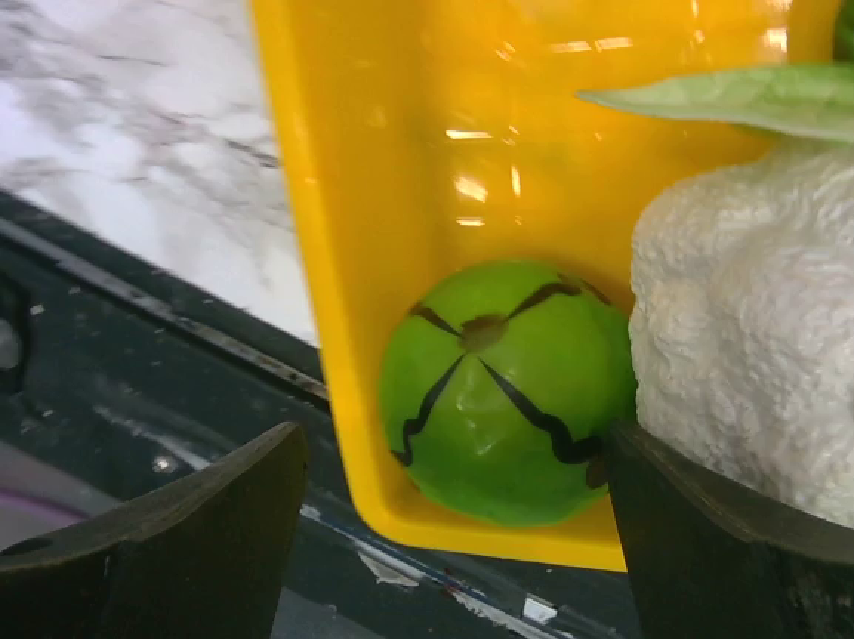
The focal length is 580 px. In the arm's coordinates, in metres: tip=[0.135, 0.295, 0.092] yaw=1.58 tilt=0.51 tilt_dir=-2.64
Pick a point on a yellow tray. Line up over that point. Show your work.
Yellow tray: at (441, 148)
Going straight down, the gripper lands at: (453, 435)
Gap right in the image ≈ -0.024 m
Gap up in the image ≈ 0.063 m
Image right, in the arm's axes = (cos(yaw), sin(yaw)) = (cos(1.58), sin(1.58)) = (-0.009, 1.000)
Image up, in the arm's axes = (-sin(yaw), cos(yaw)) = (-1.000, -0.009)
Move = gap right × image right + gap up × image up = -0.024 × (-0.009, 1.000) + 0.063 × (-1.000, -0.009) = (-0.063, -0.025) m
New position = tip + move = (0.135, 0.295) + (-0.063, -0.025) = (0.072, 0.270) m
Length of the move = √((-0.063)² + (-0.025)²) = 0.068 m
Lined up before the move (within 0.02 m)? 0.068 ≥ 0.02, so no
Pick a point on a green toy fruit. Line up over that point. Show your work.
Green toy fruit: at (508, 376)
Going straight down, the gripper lands at: (453, 435)
Gap right in the image ≈ 0.013 m
Gap up in the image ≈ 0.018 m
Image right, in the arm's axes = (cos(yaw), sin(yaw)) = (cos(1.58), sin(1.58)) = (-0.009, 1.000)
Image up, in the arm's axes = (-sin(yaw), cos(yaw)) = (-1.000, -0.009)
Move = gap right × image right + gap up × image up = 0.013 × (-0.009, 1.000) + 0.018 × (-1.000, -0.009) = (-0.018, 0.013) m
New position = tip + move = (0.135, 0.295) + (-0.018, 0.013) = (0.117, 0.308) m
Length of the move = √((-0.018)² + 0.013²) = 0.022 m
Lined up before the move (within 0.02 m)? 0.022 ≥ 0.02, so no
